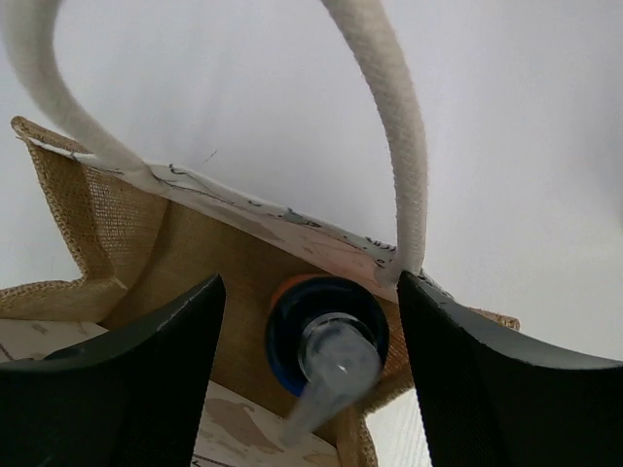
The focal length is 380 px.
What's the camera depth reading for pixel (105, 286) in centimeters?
17.2cm
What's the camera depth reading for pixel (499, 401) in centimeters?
7.0cm
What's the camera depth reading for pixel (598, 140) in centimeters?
33.4cm
